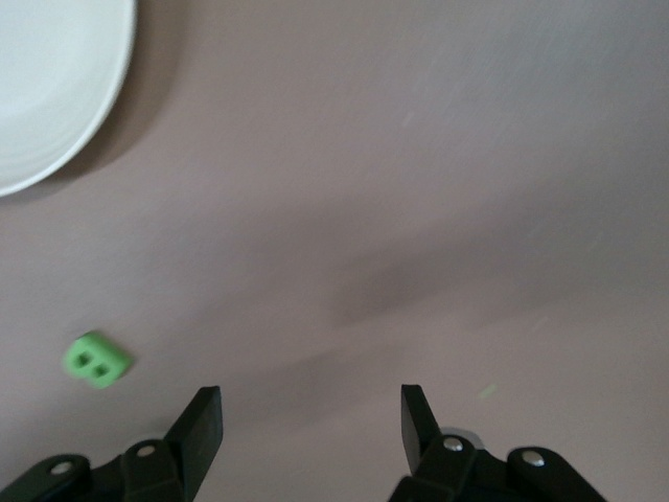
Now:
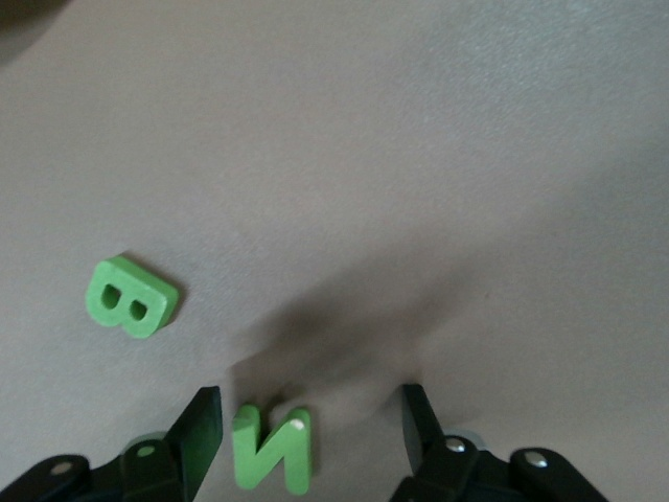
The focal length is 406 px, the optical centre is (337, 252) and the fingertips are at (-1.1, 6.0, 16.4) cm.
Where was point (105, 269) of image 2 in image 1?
[78, 344]
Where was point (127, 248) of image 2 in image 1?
[95, 327]
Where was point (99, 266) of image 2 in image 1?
[73, 343]
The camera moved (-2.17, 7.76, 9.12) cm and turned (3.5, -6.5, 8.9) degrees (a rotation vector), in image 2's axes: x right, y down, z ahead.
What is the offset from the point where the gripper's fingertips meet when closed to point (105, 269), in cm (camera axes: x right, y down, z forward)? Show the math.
In image 1: (78, 344)
Lens distortion: small
Without the rotation = (78, 344) rotated by (-3.5, 6.5, -8.9) degrees = (153, 398)
Disparity in y = 398 - 269 = 129 px
Pixels from centre = 398 - 252 = 146 px
Depth = (focal length * move down - pixels from centre * move ahead) / disparity = (406 * 7.76 - 146 * 9.12) / 129 = (3150.56 - 1331.52) / 129 = 1819.04 / 129 = 14.1 cm
Right of the camera = (x - centre x) * depth / focal length = (105 - 337) * 14.1 / 406 = -8.1 cm
Down from the camera = (y - centre y) * depth / focal length = (269 - 252) * 14.1 / 406 = 0.6 cm
From the fingertips = (right, down, depth) - fingertips = (-8.1, 0.6, 14.1) - (-1.1, 6.0, 16.4) = (-7.0, -5.4, -2.3) cm
Between the fingers? no
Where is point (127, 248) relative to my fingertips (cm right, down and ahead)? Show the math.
In image 1: (95, 327)
Lens distortion: small
Without the rotation = (95, 327) rotated by (-3.5, 6.5, -8.9) degrees = (166, 380)
Disparity in y = 380 - 248 = 132 px
Pixels from centre = 380 - 252 = 128 px
Depth = (focal length * move down - pixels from centre * move ahead) / disparity = (406 * 7.76 - 128 * 9.12) / 132 = (3150.56 - 1167.36) / 132 = 1983.2 / 132 = 15.0 cm
Right of the camera = (x - centre x) * depth / focal length = (127 - 337) * 15.0 / 406 = -7.8 cm
Down from the camera = (y - centre y) * depth / focal length = (248 - 252) * 15.0 / 406 = -0.1 cm
From the fingertips = (right, down, depth) - fingertips = (-7.8, -0.1, 15.0) - (-1.1, 6.0, 16.4) = (-6.7, -6.1, -1.4) cm
Between the fingers? no
